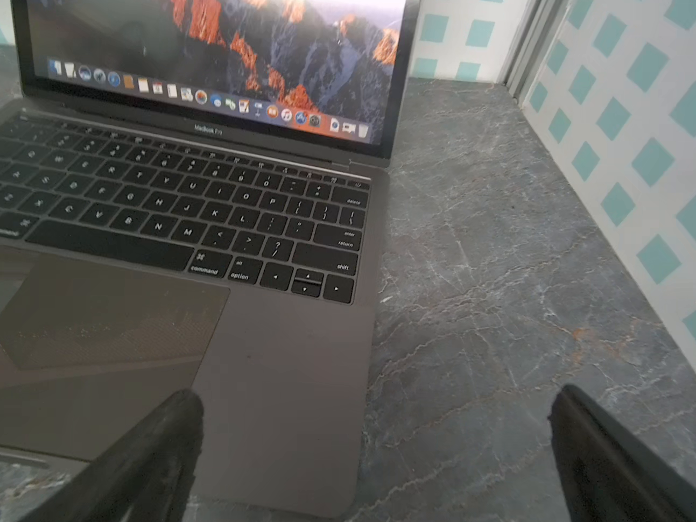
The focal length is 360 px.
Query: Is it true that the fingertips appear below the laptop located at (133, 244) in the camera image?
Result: yes
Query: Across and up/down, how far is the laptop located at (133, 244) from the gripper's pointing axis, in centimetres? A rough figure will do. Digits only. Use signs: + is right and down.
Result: -15, 3
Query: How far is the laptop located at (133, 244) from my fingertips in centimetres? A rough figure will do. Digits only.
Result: 20
